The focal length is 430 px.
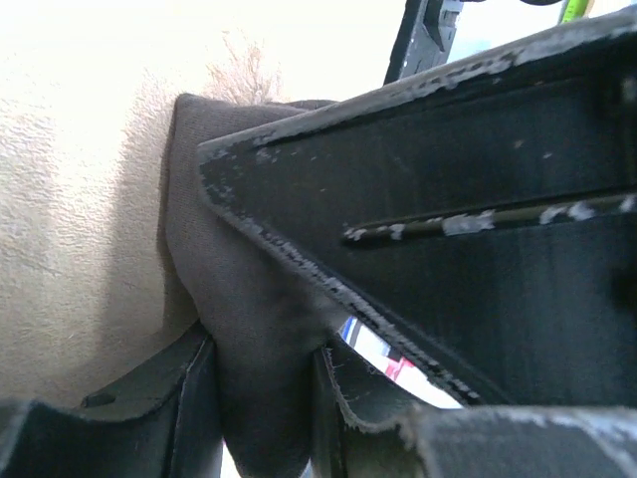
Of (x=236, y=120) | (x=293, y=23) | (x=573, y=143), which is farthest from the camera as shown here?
(x=293, y=23)

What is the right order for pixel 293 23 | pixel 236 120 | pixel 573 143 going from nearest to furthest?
pixel 573 143 < pixel 236 120 < pixel 293 23

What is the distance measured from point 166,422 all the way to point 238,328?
3.9cm

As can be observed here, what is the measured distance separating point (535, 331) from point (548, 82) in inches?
1.57

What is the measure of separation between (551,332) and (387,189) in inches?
1.43

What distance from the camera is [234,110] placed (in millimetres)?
96

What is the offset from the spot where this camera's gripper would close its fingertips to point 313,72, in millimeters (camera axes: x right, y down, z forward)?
(15, -87, 12)

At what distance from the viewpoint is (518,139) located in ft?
0.229

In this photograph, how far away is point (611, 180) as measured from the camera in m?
0.067

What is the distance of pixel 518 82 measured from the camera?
0.067m

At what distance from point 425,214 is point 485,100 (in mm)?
21

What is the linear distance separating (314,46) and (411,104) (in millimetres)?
94

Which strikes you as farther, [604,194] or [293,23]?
[293,23]

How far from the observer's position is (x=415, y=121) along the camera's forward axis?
0.244 ft

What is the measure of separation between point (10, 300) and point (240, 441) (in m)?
0.065

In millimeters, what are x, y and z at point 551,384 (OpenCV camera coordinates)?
(40, 25, 76)

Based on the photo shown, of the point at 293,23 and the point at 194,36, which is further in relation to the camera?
the point at 293,23

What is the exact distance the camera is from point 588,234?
69 millimetres

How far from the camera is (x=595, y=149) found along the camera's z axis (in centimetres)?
6.7

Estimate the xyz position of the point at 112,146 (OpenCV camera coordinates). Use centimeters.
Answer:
(-4.2, -1.9, 8.4)

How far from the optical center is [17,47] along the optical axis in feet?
0.200

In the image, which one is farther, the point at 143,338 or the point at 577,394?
the point at 143,338

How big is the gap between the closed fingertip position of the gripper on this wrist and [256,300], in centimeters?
4.9

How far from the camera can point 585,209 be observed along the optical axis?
68 mm

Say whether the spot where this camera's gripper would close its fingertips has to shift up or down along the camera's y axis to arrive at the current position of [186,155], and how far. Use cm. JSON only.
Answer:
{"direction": "up", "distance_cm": 4.4}

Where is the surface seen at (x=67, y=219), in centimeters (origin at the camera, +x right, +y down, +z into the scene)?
(-4.8, -0.4, 7.9)

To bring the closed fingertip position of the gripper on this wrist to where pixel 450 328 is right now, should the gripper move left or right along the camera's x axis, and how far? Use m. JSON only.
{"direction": "right", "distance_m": 0.041}
